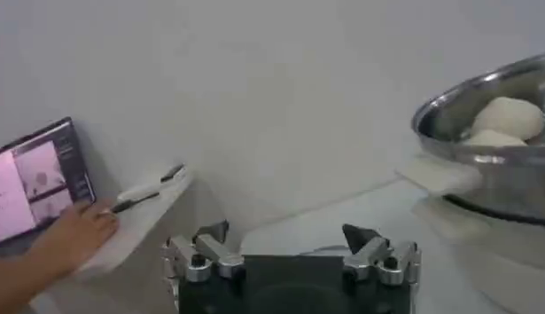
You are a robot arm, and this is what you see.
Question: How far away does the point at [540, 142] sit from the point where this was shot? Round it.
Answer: About 0.35 metres

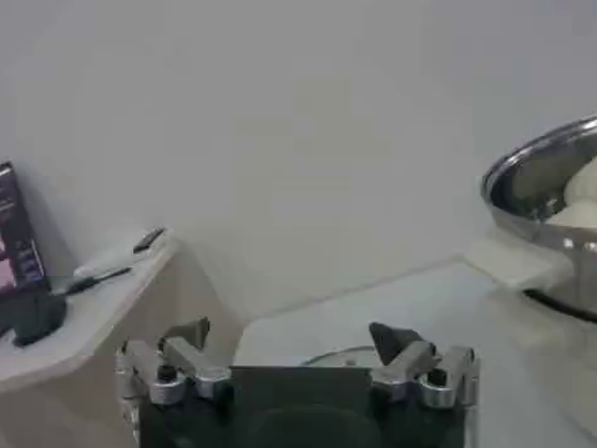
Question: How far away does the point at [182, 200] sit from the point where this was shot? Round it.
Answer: About 0.74 metres

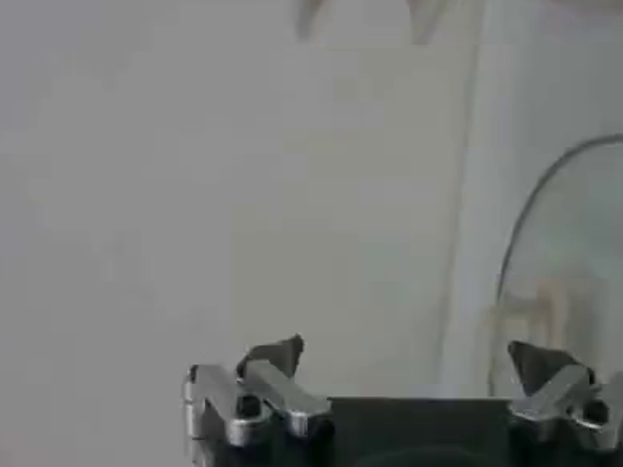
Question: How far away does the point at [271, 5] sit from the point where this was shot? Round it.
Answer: About 0.58 metres

